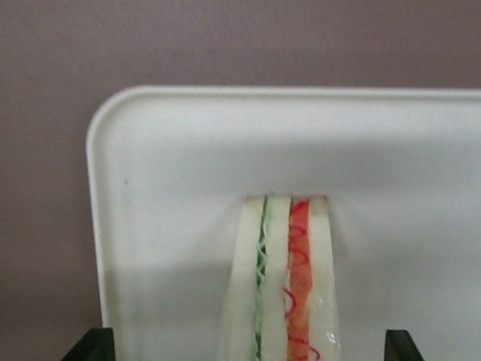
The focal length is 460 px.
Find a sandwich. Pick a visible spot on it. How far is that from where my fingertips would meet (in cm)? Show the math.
Where the fingertips would meet: pixel (253, 335), depth ≈ 16.3 cm
Sandwich: pixel (278, 313), depth ≈ 21.0 cm
Ahead = object depth − fingertip depth = 21.0 − 16.3 = 4.7 cm
Right of the fingertips ≈ 0.8 cm
Down from the fingertips ≈ 0.5 cm
Straight-line distance = √(ahead² + right² + down²) = √(4.7² + 0.8² + 0.5²) = 4.8 cm
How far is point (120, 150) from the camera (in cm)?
24.9
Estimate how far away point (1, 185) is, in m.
0.253
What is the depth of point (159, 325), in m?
0.274
